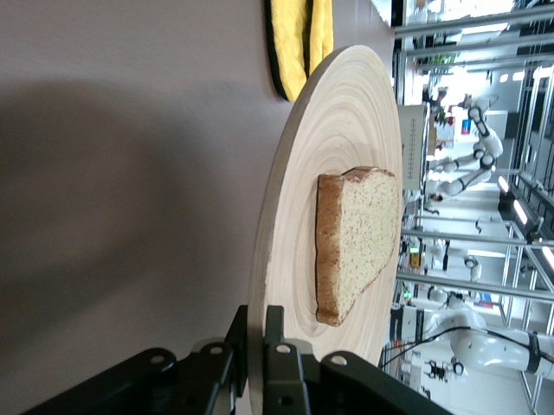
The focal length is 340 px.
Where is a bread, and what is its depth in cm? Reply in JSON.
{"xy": [357, 218], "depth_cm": 25.8}
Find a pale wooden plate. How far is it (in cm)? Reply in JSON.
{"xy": [341, 127], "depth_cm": 24.3}
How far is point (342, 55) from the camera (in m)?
0.20
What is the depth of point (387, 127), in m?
0.30
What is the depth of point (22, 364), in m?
0.19
